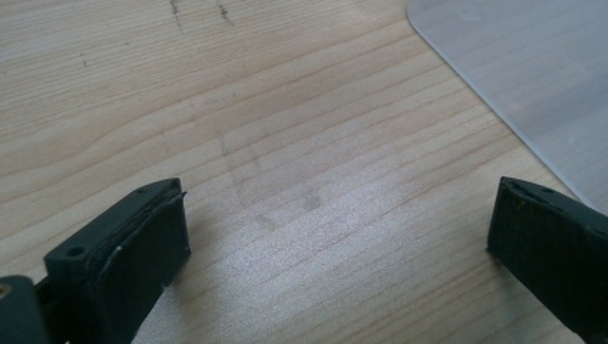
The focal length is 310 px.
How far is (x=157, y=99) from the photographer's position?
0.123 m

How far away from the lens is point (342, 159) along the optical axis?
112 millimetres

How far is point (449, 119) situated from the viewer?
0.120 metres

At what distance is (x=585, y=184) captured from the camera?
107 mm

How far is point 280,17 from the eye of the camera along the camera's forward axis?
0.471 ft

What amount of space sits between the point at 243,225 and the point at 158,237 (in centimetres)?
3.4

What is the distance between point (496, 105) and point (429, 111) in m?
0.027

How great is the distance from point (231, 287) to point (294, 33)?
0.355 feet

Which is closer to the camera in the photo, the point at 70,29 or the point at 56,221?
the point at 56,221

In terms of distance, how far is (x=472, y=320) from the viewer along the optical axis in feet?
0.297

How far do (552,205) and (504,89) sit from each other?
7.6cm

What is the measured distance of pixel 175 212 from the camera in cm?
7.8

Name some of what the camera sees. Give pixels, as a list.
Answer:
- clear box (532, 79)

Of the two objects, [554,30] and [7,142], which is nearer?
[7,142]

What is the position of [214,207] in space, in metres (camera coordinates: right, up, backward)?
(-0.030, -0.012, -0.105)

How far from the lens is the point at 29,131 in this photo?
4.61 inches

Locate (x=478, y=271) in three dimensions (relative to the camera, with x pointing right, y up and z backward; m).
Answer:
(0.054, -0.031, -0.096)

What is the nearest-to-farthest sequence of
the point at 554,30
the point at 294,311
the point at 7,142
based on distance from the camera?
the point at 294,311 → the point at 7,142 → the point at 554,30
